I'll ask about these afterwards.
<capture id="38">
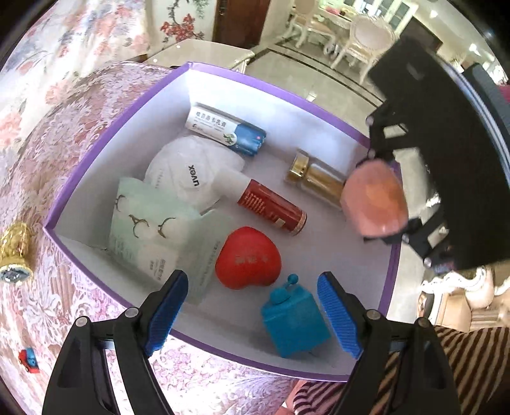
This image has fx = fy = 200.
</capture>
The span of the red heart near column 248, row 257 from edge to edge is 2.7 inches.
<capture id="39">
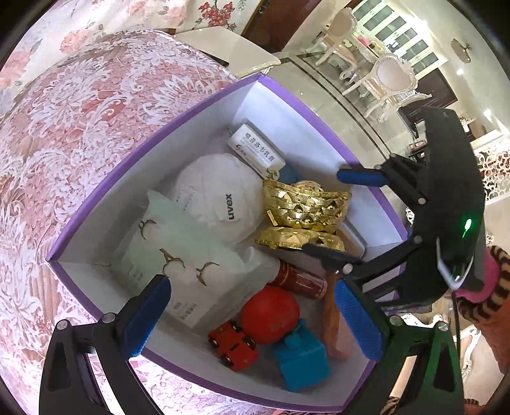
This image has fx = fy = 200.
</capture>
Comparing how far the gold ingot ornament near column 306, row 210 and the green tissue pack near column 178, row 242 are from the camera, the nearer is the green tissue pack.
